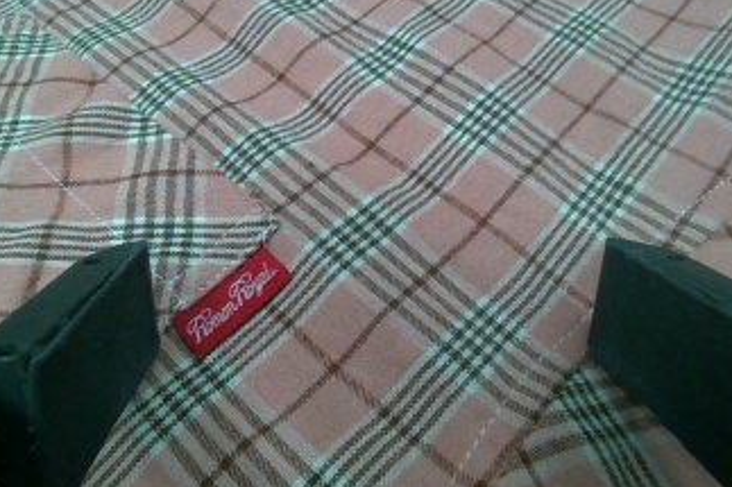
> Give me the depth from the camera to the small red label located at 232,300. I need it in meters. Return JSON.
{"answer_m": 0.098}
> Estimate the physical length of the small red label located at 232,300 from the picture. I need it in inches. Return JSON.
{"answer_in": 0.9}
